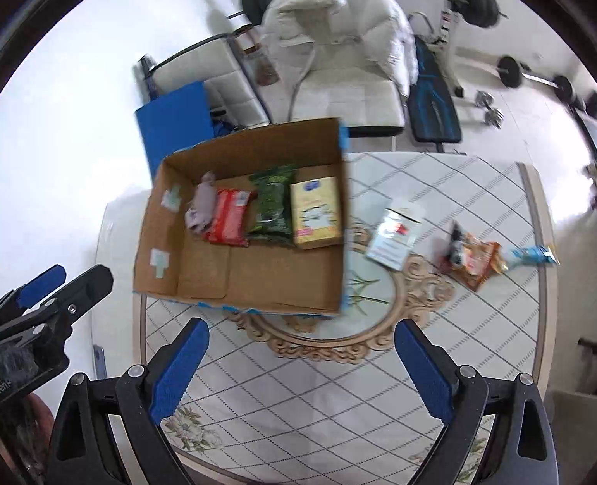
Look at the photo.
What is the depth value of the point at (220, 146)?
36 cm
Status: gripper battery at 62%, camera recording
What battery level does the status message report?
The gripper battery is at 62%.
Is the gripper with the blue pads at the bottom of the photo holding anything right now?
Nothing, it's empty
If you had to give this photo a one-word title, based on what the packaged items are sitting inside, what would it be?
Box
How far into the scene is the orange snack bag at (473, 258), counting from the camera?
26 cm
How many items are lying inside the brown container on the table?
Four items
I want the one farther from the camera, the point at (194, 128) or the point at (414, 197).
the point at (194, 128)
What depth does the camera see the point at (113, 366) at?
46 cm
